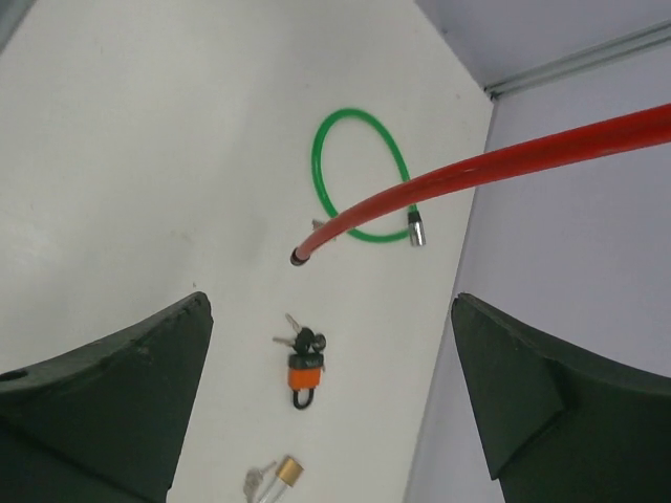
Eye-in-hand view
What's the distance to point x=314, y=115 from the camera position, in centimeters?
55.7
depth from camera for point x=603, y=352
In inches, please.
22.9
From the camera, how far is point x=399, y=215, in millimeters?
673
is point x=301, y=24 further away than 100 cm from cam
No
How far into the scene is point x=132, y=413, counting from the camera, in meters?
0.091
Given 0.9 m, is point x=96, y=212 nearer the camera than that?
Yes
